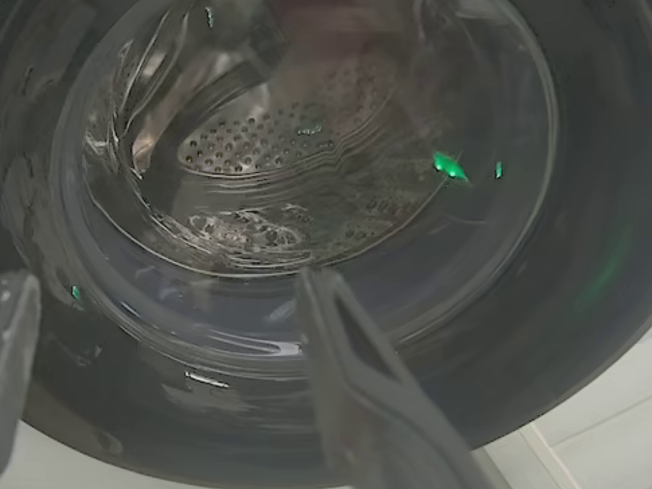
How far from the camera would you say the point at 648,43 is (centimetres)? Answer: 38.5
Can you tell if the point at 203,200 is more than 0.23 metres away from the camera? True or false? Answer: true
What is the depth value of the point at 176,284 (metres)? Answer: 0.498
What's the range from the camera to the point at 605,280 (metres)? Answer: 0.471
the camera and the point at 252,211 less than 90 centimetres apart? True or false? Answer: true
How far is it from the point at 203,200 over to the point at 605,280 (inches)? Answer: 10.7
